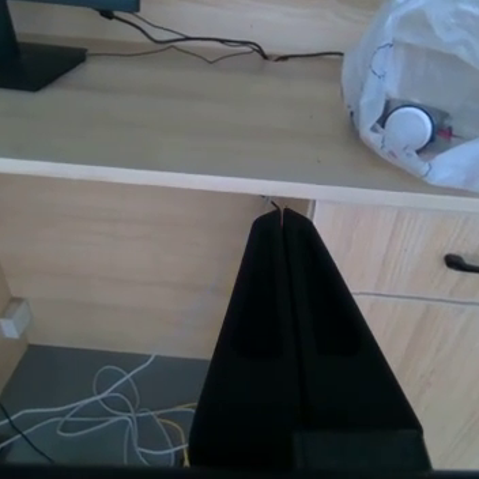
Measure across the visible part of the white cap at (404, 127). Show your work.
Real size ~ 5.6 cm
Opposite edges: (385, 127), (433, 127)
Apparent size = 433 - 385 = 48 px
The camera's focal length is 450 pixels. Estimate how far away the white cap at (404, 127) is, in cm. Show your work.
Depth = focal length * real size / apparent size = 450 * 5.6 / 48 = 52.5 cm
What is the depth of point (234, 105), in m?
0.64
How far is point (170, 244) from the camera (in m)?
1.15
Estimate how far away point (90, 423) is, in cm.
124.7
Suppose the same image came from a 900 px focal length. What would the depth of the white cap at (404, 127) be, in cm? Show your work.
Depth = focal length * real size / apparent size = 900 * 5.6 / 48 = 105.0 cm
